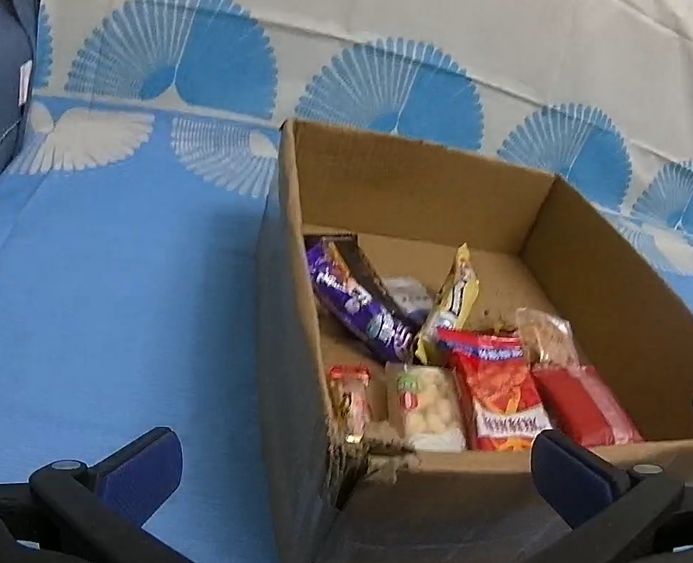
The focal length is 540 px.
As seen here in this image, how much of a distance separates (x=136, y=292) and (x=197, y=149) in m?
0.286

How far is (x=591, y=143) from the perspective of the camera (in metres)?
0.793

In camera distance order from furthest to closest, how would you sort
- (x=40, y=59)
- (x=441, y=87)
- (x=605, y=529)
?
(x=441, y=87) → (x=40, y=59) → (x=605, y=529)

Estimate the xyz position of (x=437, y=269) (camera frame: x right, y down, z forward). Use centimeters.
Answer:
(8.6, -1.2, 50.8)

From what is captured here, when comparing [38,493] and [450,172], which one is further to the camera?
[450,172]

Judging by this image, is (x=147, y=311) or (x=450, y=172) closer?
(x=147, y=311)

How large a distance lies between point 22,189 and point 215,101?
0.273m

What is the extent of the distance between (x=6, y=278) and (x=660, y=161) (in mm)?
974

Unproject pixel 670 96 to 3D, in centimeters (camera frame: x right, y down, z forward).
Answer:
(55.9, -32.8, 78.0)

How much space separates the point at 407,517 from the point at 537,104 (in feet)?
2.336

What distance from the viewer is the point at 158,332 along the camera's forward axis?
39.0cm

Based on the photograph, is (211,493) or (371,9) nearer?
(211,493)

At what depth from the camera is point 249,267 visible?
487 millimetres

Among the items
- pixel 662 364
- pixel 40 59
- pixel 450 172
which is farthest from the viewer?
pixel 40 59

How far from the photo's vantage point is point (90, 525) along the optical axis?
72 mm

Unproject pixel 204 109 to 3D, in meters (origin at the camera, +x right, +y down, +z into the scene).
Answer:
(-0.183, -0.223, 0.661)

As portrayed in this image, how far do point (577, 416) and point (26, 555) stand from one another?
326 millimetres

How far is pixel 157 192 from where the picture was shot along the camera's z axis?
55.2cm

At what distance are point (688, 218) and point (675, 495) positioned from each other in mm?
1029

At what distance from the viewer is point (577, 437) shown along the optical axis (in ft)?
0.998

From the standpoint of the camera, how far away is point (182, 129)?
0.654m

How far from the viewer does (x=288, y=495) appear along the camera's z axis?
0.823ft

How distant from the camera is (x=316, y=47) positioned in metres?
0.658
